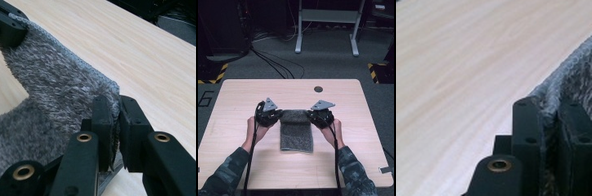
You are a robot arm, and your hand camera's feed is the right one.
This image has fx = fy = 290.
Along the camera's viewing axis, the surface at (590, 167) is 7.3 centimetres out.
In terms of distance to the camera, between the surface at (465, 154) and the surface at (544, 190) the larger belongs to the surface at (465, 154).
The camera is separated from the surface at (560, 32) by 30.4 centimetres.
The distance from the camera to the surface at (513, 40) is 30.8 centimetres.
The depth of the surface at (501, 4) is 35.5 centimetres.
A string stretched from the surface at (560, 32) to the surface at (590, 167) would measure 25.1 centimetres.
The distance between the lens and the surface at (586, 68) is 9.8 centimetres.
